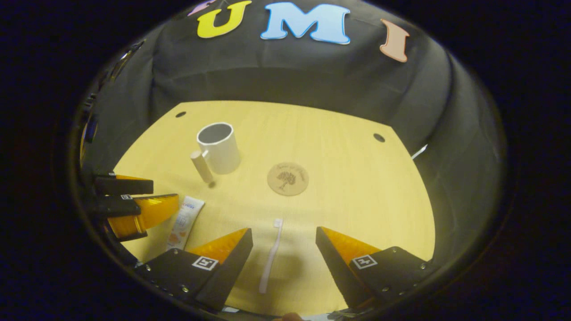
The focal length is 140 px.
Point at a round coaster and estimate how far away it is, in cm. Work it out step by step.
Position in the image: (288, 177)
Edge pixels: (267, 179), (308, 179)
Apparent span = 308 - 267 = 41 px
Real span ≈ 9.1 cm
Distance from the camera = focal length * real span / apparent span = 140 * 9.1 / 41 = 31.1 cm
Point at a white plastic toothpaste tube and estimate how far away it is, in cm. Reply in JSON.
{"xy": [191, 206], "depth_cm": 22.7}
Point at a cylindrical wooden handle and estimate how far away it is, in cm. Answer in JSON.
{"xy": [197, 157], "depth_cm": 19.8}
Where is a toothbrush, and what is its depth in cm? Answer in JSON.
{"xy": [278, 223], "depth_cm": 24.0}
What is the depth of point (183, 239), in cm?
17.6
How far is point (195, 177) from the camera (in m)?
0.293
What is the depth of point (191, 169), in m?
0.307
